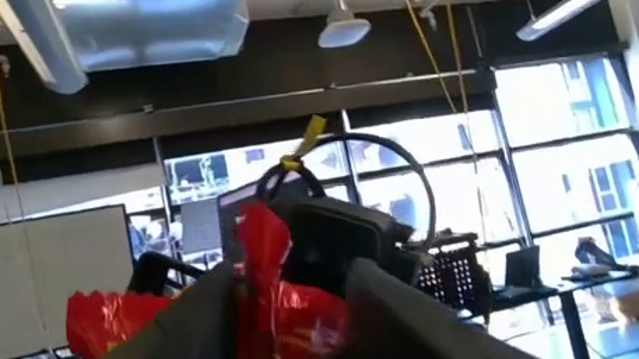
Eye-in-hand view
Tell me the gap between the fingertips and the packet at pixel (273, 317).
0.011 metres.
